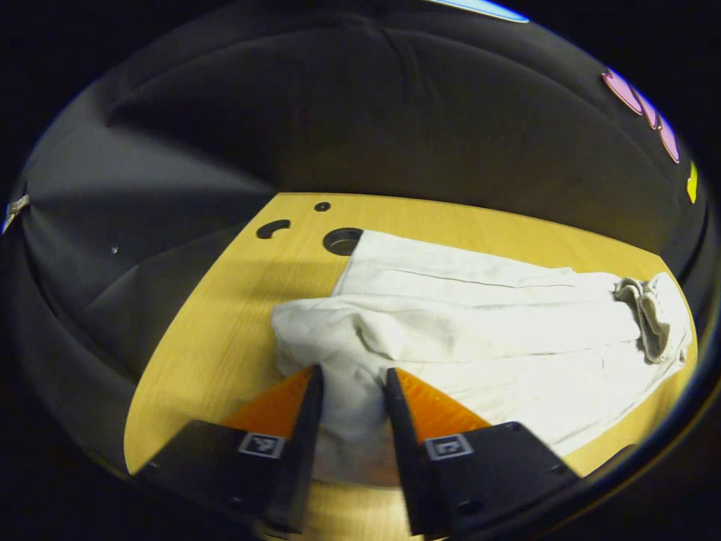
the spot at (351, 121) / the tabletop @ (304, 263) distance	19.1 centimeters.
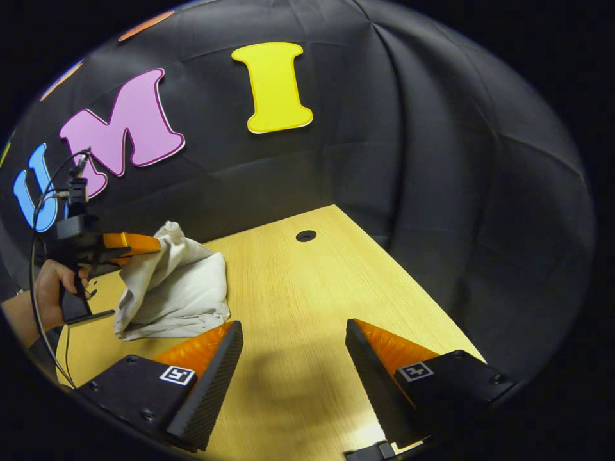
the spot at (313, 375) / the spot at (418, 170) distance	58.8 centimeters.
